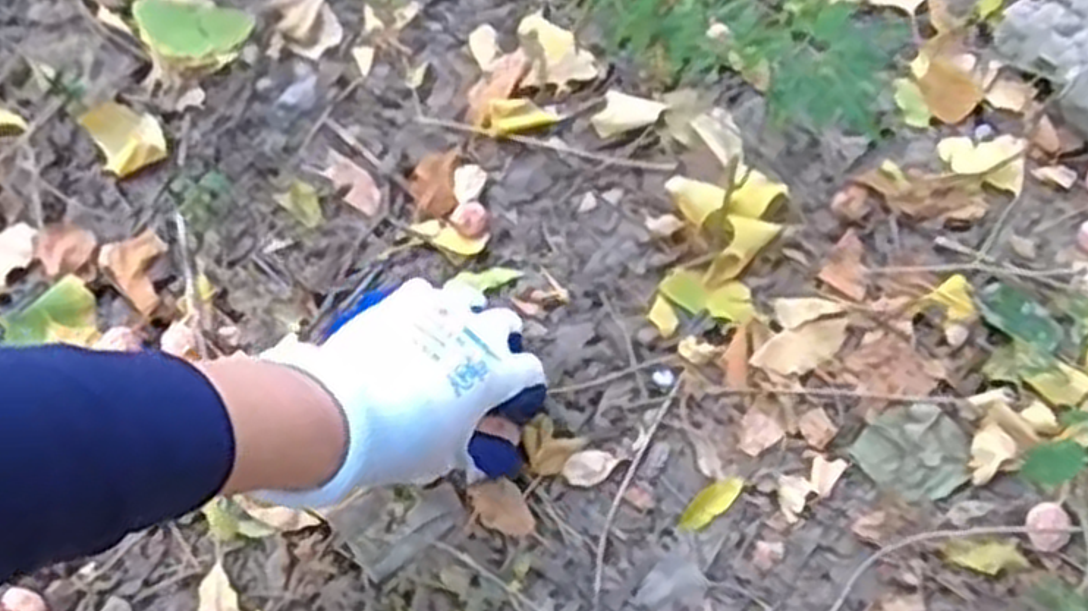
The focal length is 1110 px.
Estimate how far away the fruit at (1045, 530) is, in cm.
55.9
